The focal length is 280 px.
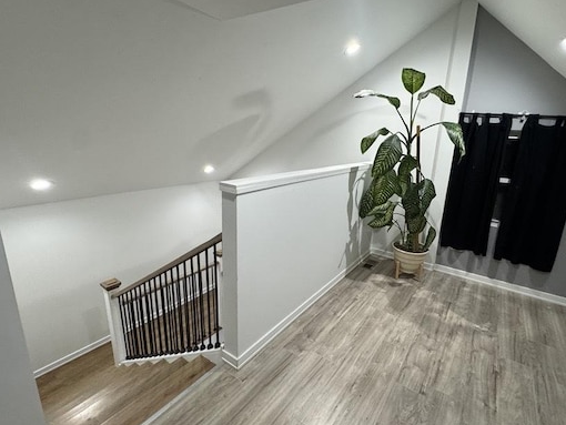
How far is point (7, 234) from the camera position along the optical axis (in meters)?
3.21

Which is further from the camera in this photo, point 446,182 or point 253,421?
point 446,182

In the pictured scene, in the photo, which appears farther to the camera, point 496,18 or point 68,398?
point 68,398

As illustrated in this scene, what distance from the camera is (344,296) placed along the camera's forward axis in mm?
2697

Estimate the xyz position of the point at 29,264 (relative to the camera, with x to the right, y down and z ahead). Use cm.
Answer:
(-271, 56, 340)

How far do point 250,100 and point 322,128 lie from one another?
132cm

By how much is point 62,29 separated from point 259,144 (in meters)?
2.83

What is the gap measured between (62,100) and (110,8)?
75cm

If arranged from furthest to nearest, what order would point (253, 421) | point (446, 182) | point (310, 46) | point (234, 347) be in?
point (446, 182) > point (310, 46) > point (234, 347) > point (253, 421)

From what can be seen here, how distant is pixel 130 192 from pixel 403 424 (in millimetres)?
4002

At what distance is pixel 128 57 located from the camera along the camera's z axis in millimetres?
1816

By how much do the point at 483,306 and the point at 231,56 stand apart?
123 inches

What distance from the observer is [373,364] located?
192 cm

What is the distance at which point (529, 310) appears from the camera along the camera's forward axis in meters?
2.50

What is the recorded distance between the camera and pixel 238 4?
4.43 ft

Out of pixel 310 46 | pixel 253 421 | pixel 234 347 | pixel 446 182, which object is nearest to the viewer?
pixel 253 421

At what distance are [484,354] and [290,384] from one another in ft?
4.77

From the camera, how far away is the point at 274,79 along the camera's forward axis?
2.72m

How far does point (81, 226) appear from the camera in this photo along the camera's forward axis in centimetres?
372

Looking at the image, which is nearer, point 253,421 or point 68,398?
point 253,421

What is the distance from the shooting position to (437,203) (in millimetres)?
3100

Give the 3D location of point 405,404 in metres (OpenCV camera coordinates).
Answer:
(0.73, 1.13, 1.63)

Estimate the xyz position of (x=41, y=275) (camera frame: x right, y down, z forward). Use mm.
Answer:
(-2669, 703, 3506)
